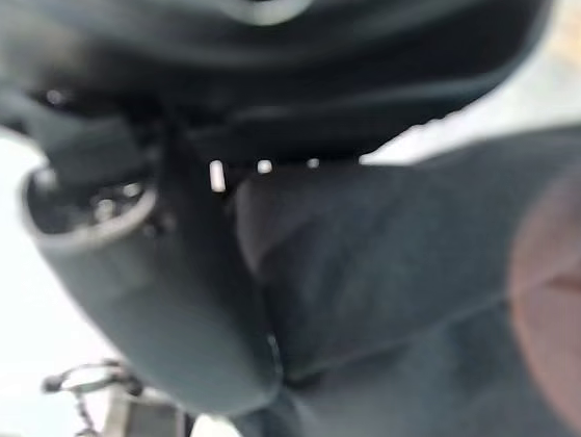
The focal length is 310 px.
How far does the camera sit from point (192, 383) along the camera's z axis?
0.246ft

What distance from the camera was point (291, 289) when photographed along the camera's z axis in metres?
0.092

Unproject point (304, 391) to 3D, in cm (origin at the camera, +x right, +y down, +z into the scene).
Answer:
(0.4, 5.1, 9.1)

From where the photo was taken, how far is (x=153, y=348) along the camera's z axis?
2.61 inches

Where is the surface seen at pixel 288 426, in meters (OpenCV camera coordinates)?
(-0.001, 0.068, 0.100)

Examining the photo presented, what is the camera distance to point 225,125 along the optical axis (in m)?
0.073

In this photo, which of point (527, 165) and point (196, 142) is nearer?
point (196, 142)

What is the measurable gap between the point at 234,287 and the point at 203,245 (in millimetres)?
13

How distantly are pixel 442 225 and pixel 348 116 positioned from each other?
57 mm

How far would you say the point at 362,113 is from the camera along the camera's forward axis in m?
0.073

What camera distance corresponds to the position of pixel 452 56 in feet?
0.196

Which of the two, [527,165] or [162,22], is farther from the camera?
[527,165]

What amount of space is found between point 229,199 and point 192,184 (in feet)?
0.160

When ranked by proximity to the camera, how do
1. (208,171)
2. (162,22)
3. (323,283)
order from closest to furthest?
(162,22) < (208,171) < (323,283)

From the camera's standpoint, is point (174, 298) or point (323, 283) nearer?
point (174, 298)

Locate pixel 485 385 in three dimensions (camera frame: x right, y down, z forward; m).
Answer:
(0.049, 0.042, 0.078)

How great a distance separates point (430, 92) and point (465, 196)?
0.053 metres

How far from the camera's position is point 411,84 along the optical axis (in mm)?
64

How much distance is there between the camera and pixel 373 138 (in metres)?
0.088

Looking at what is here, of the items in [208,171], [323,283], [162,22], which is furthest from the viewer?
[323,283]

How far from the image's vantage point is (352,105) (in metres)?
0.069

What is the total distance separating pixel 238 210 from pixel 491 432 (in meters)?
0.105

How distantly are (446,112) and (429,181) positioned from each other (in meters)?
0.033
